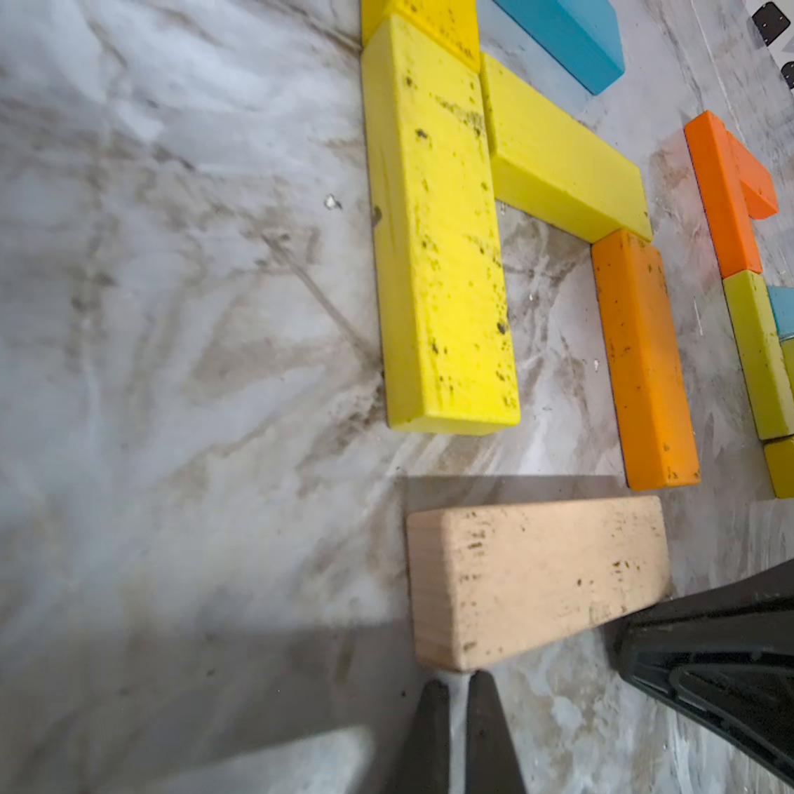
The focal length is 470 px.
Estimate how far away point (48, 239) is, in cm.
7.1
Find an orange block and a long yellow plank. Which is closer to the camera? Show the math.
Orange block: at (642, 360), depth: about 16.3 cm
Long yellow plank: at (437, 238), depth: about 10.4 cm
Depths: 10.4 < 16.3
Answer: long yellow plank
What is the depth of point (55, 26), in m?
0.076
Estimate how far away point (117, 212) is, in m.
0.077
